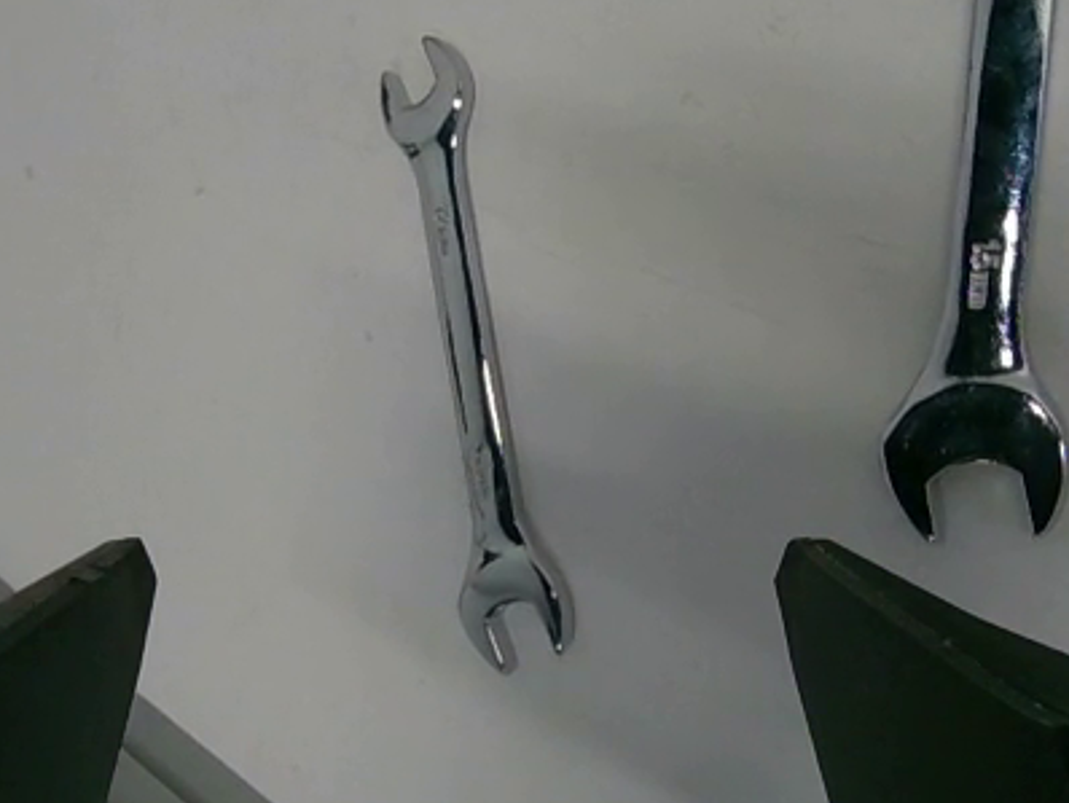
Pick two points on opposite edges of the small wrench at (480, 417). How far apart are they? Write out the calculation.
Real size ≈ 12.4 cm
Endpoints: (420, 101), (515, 602)
Size in pixels = √((515 - 420)² + (602 - 101)²) = 510 px
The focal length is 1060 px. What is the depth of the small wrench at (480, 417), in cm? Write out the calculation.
Distance = focal length · real size / size in pixels = 1060 · 12.4 / 510 = 25.8 cm
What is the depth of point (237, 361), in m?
0.30
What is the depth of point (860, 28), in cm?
19.9
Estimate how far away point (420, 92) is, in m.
0.26
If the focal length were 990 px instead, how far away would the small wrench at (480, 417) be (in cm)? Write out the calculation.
Distance = focal length · real size / size in pixels = 990 · 12.4 / 510 = 24.1 cm
